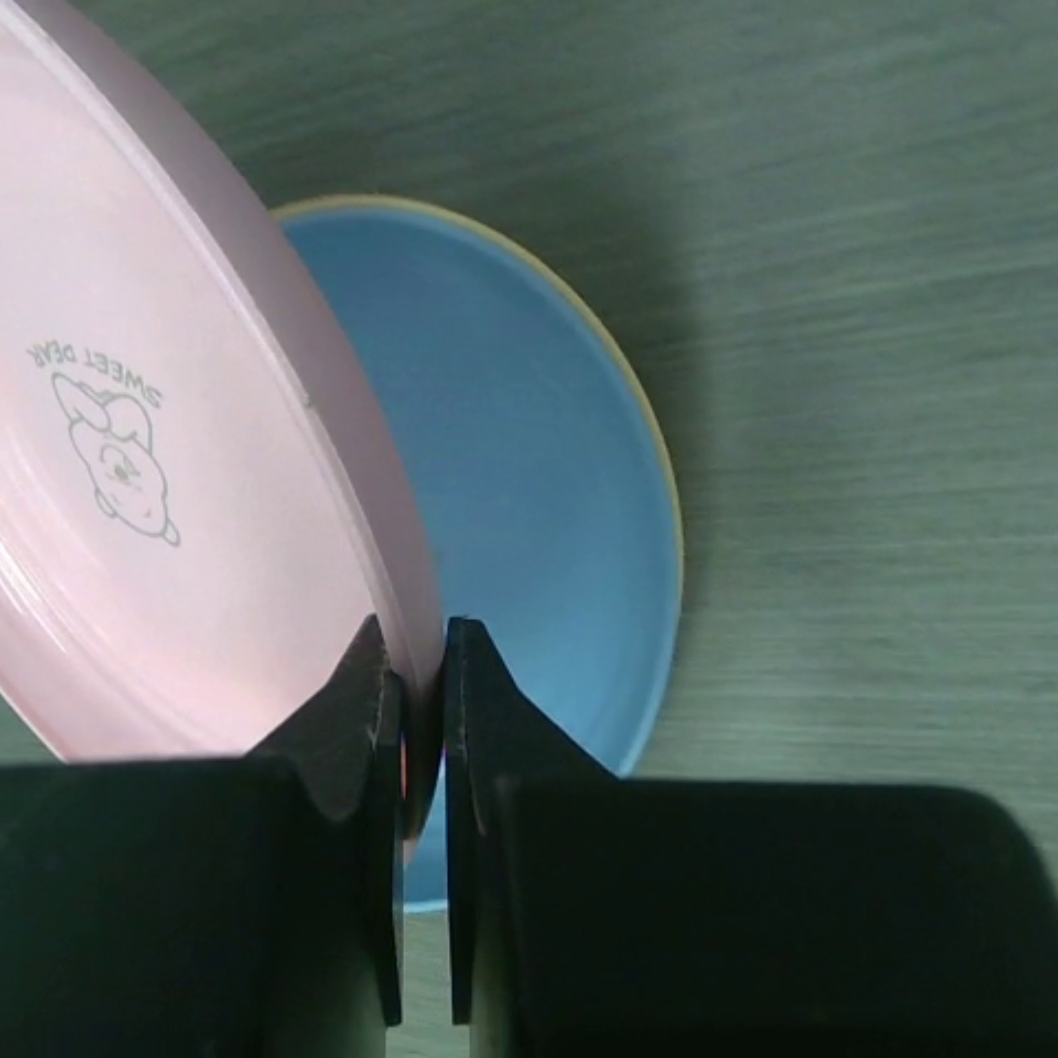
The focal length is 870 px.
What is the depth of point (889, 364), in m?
0.211
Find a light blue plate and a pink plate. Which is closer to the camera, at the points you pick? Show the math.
Light blue plate: at (519, 417), depth ≈ 24.0 cm
Pink plate: at (87, 391), depth ≈ 18.0 cm
Comparison: 18.0 < 24.0
Closer to the camera: pink plate
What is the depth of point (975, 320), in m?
0.202
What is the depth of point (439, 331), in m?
0.244
